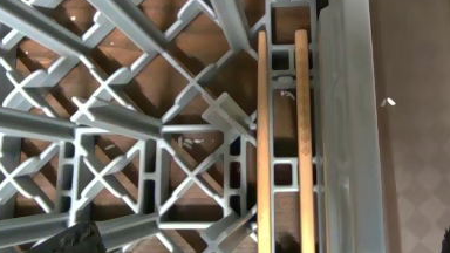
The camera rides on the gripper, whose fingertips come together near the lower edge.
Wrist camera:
I'd like the distance from the camera to the wooden chopstick at pixel (302, 38). I need it in mm. Answer in JSON. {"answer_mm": 225}
how far should the hand go to the side and up or down to be in front of the wooden chopstick at pixel (302, 38)
I need it in mm. Answer in JSON. Positive means left and up. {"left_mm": -21, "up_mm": 12}
